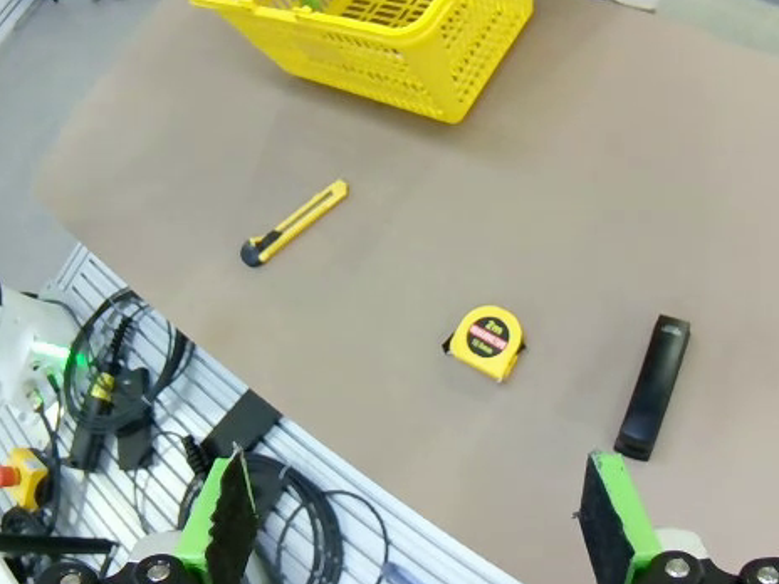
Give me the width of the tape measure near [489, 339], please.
approx. 0.059 m
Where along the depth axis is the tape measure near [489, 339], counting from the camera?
approx. 0.534 m
